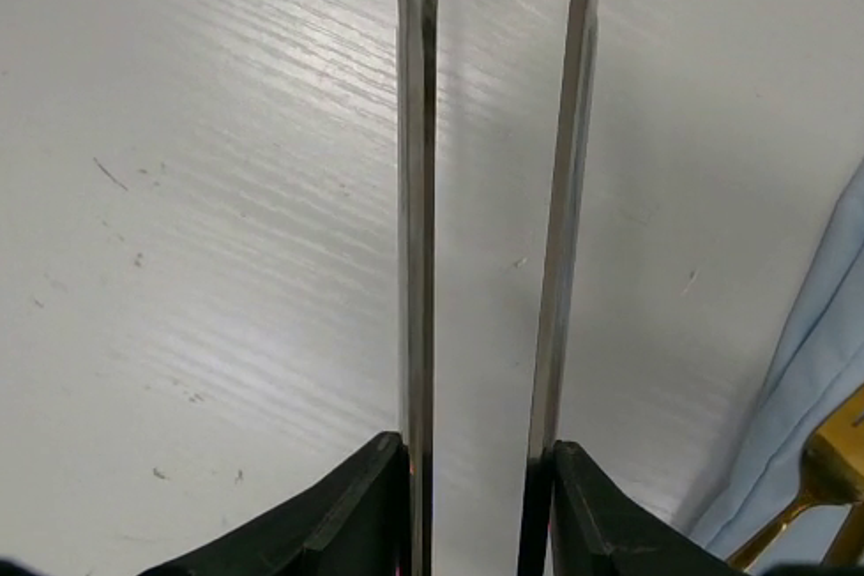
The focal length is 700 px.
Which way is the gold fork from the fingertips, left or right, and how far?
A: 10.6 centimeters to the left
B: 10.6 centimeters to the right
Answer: B: 10.6 centimeters to the right
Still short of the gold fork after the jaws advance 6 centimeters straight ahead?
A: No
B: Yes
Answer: A: No
